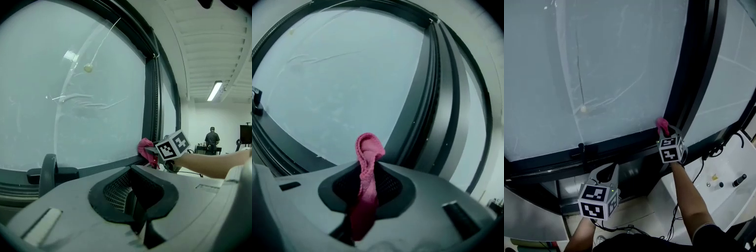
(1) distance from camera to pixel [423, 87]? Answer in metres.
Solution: 0.113 m.
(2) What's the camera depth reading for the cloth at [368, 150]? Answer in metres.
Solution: 0.107 m.
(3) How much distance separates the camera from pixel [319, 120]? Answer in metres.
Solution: 0.122 m.
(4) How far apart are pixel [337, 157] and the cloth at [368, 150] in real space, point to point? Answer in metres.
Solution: 0.079 m.
